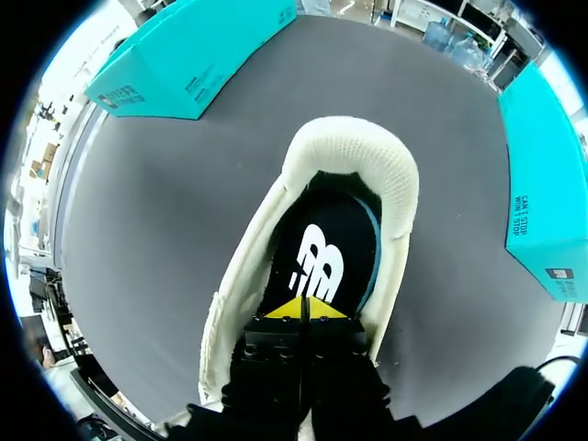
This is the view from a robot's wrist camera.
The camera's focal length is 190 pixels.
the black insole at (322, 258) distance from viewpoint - 11.0 centimetres
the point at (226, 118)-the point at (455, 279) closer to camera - the point at (455, 279)
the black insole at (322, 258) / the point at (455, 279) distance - 14.8 centimetres
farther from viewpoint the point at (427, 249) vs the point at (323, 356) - the point at (427, 249)
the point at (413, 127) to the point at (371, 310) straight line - 18.8 centimetres
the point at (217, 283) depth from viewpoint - 16.4 centimetres
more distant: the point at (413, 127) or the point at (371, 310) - the point at (413, 127)
